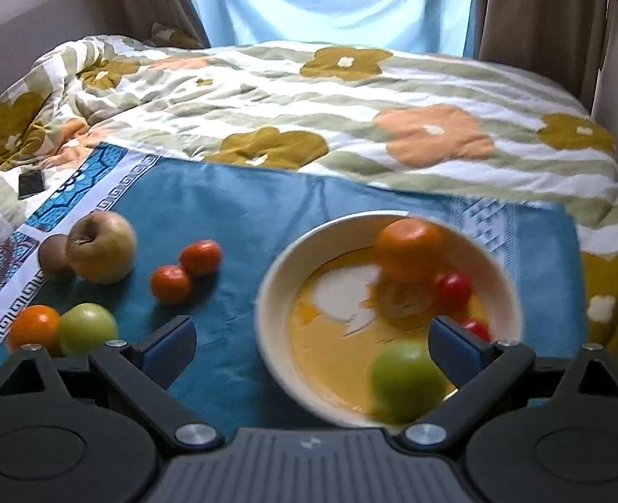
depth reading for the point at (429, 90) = 98.5 centimeters.
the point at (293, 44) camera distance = 125.9 centimeters.
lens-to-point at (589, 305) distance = 48.5 centimeters.
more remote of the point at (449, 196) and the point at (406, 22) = The point at (406, 22).
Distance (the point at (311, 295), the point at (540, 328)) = 19.9 centimeters.
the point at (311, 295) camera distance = 33.1 centimeters.
